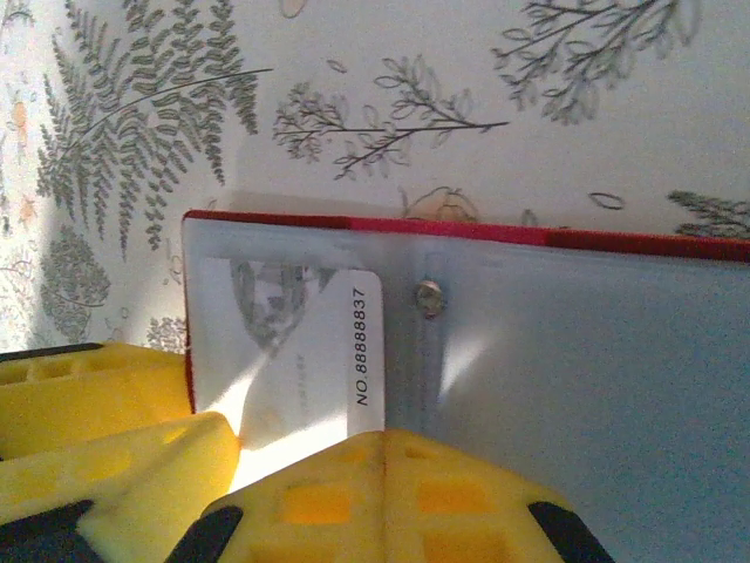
> Up or down from the gripper's aim in the wrist cam: how far to the small metal clasp? (in mm) Use a full sentence.
The vertical component of the small metal clasp's offset from the gripper axis, in the wrist image, is 31 mm up.
> So is the red card holder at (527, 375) left of the fingers, or right of them? Use a full sentence.
To center on the red card holder, the arm must translate right.
> How far does the TCP still need to travel forward to reach the level of the small metal clasp? (in mm) Use a full sentence.
To be level with the small metal clasp, the gripper must still advance 11 mm.
> Could you tell me how far to the left or right the small metal clasp is from the fingers? (in mm) Use a full sentence.
The arm's lateral step to align the jaws with the small metal clasp is 9 mm right.
> Camera-to-red card holder range? (in mm) Use a full sentence.
The red card holder is at a depth of 82 mm.
